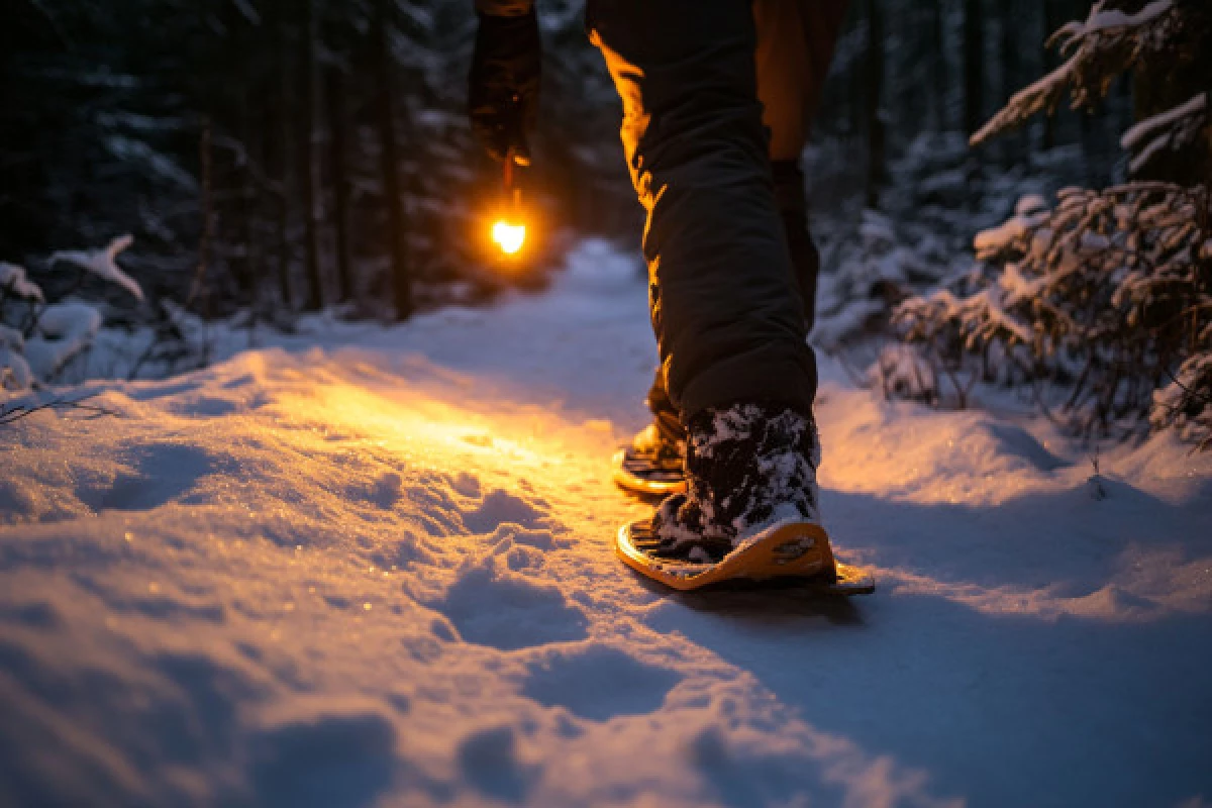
Checking: how far is the black glove from my camera right now?
Options: 41.1 inches | 22.7 inches
Answer: 41.1 inches
